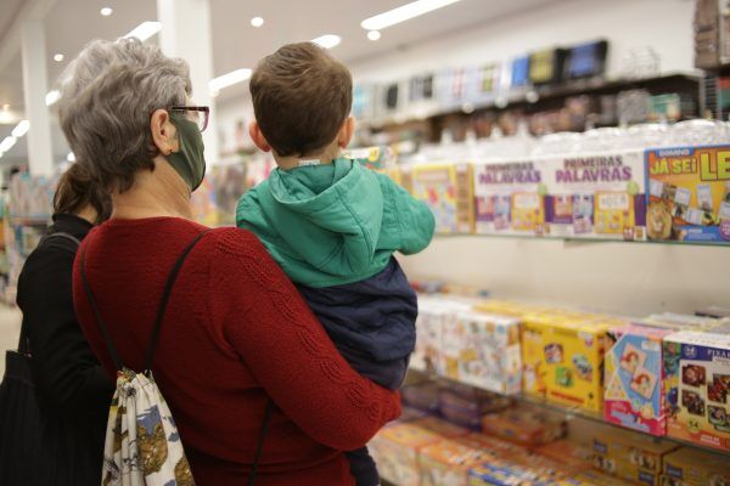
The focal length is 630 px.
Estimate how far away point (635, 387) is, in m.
1.713
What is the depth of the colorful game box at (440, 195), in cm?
226.4
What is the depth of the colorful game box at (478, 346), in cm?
214.6
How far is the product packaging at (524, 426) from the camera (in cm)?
238.7
